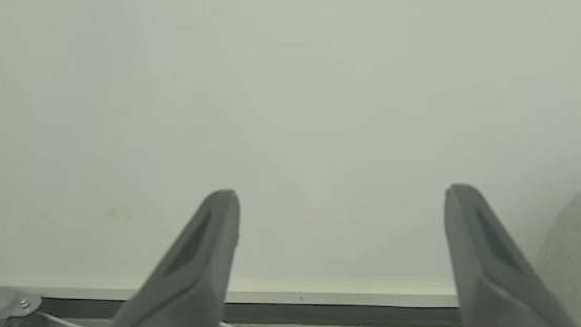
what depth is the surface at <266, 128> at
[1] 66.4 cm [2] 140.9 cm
[1]
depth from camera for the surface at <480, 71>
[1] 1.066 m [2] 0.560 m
[2]
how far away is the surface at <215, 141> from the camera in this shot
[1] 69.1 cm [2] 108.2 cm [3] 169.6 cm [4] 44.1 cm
[1]
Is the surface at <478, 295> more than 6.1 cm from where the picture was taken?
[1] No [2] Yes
[2]
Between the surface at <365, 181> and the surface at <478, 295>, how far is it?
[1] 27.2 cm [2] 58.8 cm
[2]
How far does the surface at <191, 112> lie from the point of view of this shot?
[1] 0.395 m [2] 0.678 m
[2]
